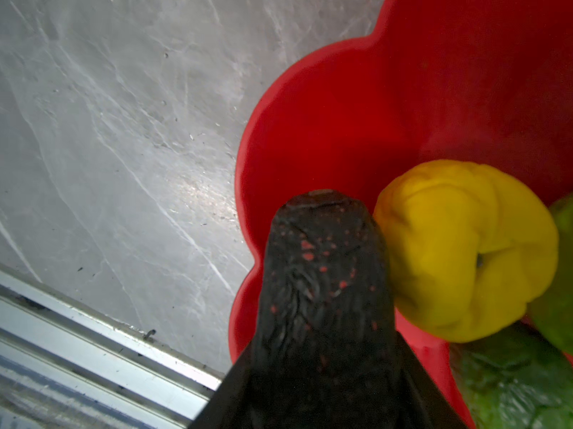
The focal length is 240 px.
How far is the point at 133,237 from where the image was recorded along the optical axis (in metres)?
0.167

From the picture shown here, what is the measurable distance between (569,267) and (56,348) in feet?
0.986

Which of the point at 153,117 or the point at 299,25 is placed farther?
the point at 153,117

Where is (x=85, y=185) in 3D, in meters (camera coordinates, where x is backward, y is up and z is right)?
(-0.164, 0.017, -0.118)

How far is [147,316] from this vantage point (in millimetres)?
180

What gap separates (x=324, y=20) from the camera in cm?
11.8

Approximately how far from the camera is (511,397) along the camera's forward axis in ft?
0.310

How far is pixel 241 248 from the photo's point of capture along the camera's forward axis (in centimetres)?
15.6

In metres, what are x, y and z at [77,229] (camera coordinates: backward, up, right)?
(-0.172, -0.008, -0.127)

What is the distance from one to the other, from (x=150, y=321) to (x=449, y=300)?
0.184m

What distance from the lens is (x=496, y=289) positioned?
72mm

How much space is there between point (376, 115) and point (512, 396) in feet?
0.431

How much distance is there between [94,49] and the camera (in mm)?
144

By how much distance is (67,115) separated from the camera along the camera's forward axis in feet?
0.509

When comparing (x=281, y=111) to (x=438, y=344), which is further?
(x=438, y=344)

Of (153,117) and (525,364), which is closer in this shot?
(525,364)

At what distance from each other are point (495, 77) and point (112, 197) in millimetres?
215
